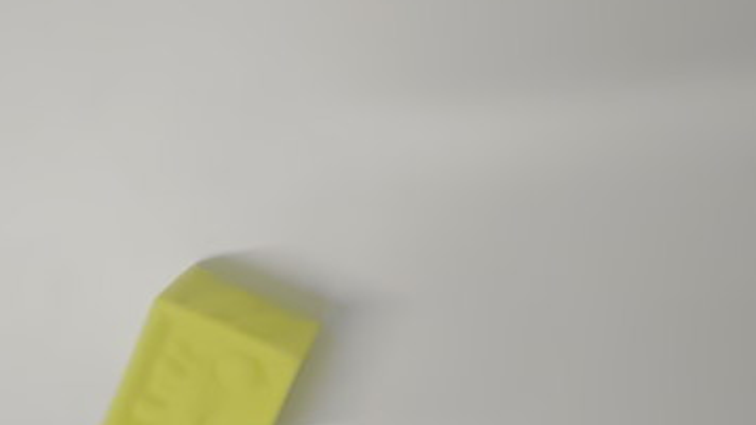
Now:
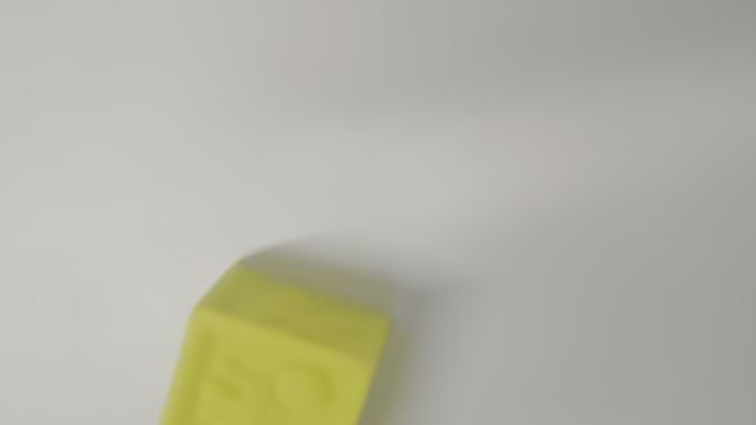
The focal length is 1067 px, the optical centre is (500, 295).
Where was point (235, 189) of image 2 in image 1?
[200, 201]
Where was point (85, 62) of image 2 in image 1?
[85, 84]
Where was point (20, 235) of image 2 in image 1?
[13, 222]
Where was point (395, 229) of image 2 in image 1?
[332, 248]
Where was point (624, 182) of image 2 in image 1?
[526, 228]
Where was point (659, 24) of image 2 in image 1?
[565, 102]
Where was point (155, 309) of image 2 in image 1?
[122, 296]
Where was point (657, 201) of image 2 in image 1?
[552, 247]
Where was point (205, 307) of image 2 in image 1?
[165, 298]
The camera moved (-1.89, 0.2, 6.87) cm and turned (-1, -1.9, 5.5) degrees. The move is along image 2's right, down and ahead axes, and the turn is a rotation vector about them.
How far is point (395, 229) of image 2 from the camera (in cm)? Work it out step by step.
Same point in image 1: (332, 248)
Lens distortion: small
Without the rotation = (332, 248) rotated by (1, 1.9, -5.5) degrees = (363, 244)
Shift in x = 363 − 395 = -32 px
Pixels from centre = 363 − 500 = -137 px
Depth = (focal length × move right − pixels from centre × move ahead) ÷ shift = (1067 × (-1.89) − (-137) × 6.87) ÷ (-32) = (-2016.63 − (-941.19)) ÷ (-32) = -1075.44 ÷ (-32) = 33.6 cm
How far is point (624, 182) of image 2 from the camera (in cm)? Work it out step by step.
Same point in image 1: (526, 228)
Lens distortion: small
Without the rotation = (526, 228) rotated by (1, 1.9, -5.5) degrees = (554, 205)
Shift in x = 554 − 624 = -70 px
Pixels from centre = 554 − 500 = 54 px
Depth = (focal length × move right − pixels from centre × move ahead) ÷ shift = (1067 × (-1.89) − 54 × 6.87) ÷ (-70) = (-2016.63 − 370.98) ÷ (-70) = -2387.61 ÷ (-70) = 34.1 cm
